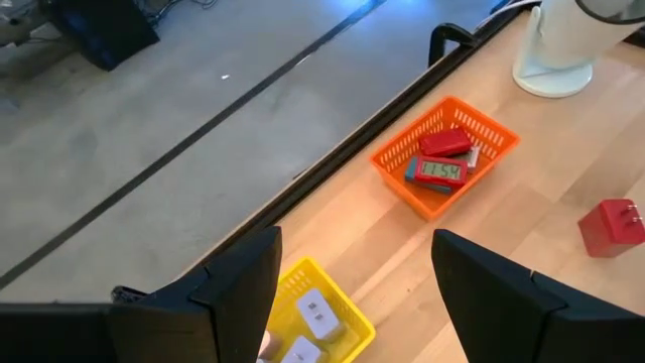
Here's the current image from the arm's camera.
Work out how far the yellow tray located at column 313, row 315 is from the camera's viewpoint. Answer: 333 mm
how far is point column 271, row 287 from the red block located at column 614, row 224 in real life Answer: 383 mm
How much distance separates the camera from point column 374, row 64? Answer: 1864 mm
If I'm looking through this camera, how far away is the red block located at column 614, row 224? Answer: 324 mm
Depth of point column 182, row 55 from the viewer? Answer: 2261 mm
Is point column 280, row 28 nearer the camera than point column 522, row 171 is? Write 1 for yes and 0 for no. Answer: 0
